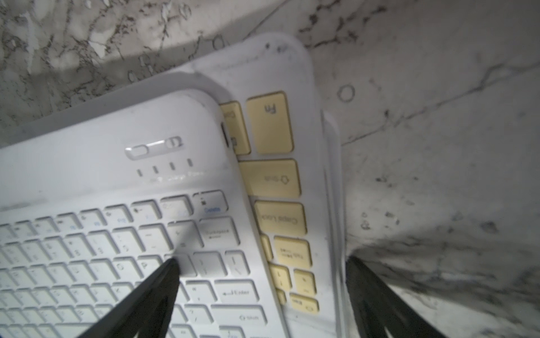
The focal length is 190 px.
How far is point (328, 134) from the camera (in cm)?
7.1
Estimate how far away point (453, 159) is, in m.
0.063
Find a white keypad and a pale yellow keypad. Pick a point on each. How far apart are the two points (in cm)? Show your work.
White keypad: pixel (102, 248), depth ~ 10.5 cm
Pale yellow keypad: pixel (271, 122), depth ~ 6.6 cm
Difference across the image ~ 10.9 cm
Depth difference = 10.5 - 6.6 = 3.9 cm
Total distance = sqrt(difference across the image**2 + depth difference**2) = sqrt(10.9**2 + 3.9**2) = 11.6 cm
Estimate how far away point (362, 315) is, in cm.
8.2
